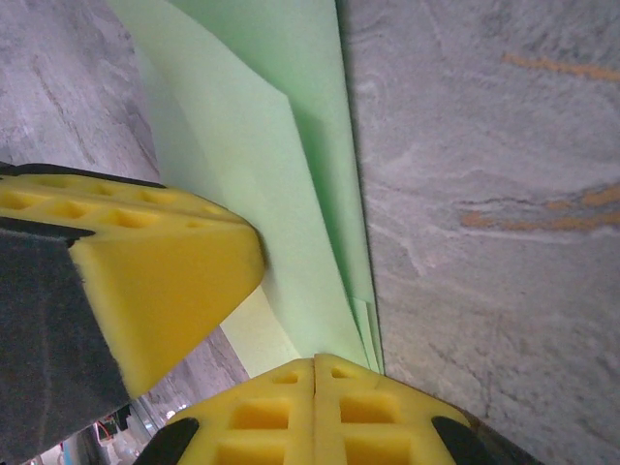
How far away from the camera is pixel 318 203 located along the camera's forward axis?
0.075 m

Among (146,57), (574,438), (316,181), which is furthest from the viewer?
(146,57)

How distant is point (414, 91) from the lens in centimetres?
5.8

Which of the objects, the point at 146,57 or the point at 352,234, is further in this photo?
the point at 146,57

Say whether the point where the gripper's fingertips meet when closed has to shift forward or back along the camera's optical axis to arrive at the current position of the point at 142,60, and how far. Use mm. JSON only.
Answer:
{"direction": "forward", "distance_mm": 33}

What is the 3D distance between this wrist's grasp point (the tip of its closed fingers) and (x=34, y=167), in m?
0.095

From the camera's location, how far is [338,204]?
0.073m

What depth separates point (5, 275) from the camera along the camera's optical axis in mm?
66

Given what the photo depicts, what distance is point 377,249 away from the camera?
0.236ft

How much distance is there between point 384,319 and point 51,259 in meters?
0.062

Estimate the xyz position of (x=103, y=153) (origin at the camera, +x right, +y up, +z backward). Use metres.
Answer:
(-0.105, 0.040, -0.190)

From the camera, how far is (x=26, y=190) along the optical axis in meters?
0.085

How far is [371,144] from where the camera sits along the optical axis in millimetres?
67

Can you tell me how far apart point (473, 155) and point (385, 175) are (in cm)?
1.6

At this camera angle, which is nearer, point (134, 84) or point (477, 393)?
point (477, 393)

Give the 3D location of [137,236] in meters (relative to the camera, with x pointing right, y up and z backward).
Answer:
(-0.033, -0.001, -0.072)

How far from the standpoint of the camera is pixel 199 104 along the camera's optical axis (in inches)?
3.99

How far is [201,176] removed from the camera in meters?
0.113

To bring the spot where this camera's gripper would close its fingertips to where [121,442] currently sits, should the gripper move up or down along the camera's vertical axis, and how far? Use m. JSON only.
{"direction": "down", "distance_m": 0.187}

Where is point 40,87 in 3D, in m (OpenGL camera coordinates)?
(-0.193, 0.103, -0.266)

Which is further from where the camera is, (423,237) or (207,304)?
(207,304)

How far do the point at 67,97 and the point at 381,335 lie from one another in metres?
0.230

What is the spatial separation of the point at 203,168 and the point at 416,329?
0.246 ft

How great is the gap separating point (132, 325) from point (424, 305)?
0.181ft

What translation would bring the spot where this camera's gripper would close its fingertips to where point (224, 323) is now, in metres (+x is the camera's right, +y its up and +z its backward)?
(-0.031, 0.004, -0.038)

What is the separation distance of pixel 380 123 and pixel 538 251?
3.1 cm

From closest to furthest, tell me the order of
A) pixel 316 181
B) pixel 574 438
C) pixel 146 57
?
pixel 574 438
pixel 316 181
pixel 146 57
